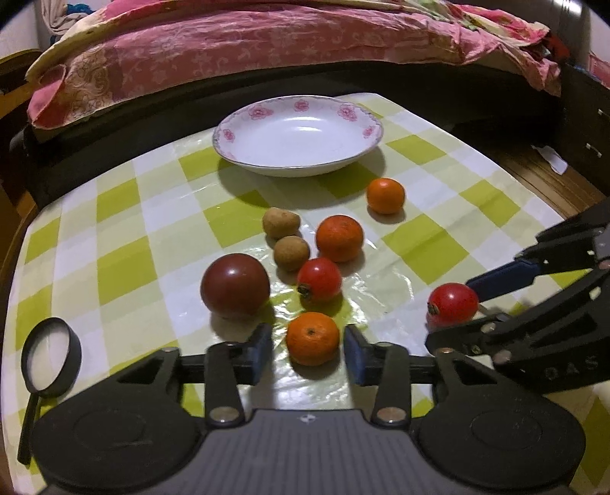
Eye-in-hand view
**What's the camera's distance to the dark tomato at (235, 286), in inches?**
6.0 in

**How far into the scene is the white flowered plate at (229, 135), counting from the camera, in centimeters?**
29.4 cm

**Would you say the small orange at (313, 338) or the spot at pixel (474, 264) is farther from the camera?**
the spot at pixel (474, 264)

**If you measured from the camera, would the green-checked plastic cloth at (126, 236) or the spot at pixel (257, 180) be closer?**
the green-checked plastic cloth at (126, 236)

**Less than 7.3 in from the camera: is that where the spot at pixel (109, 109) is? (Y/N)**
N

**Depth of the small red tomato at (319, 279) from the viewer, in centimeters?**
17.2 cm

